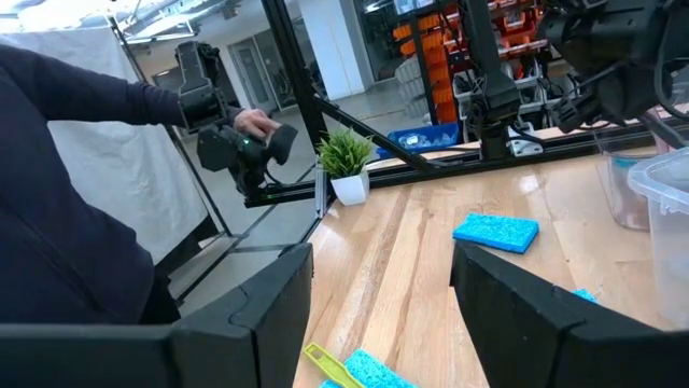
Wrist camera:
Would turning the camera left reduce the error in centring the blue sponge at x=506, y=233?
[A] yes [B] no
Answer:
B
Is 'go left' good advice for getting the gripper to the blue sponge, judging by the camera view?
[A] yes [B] no
Answer:
B
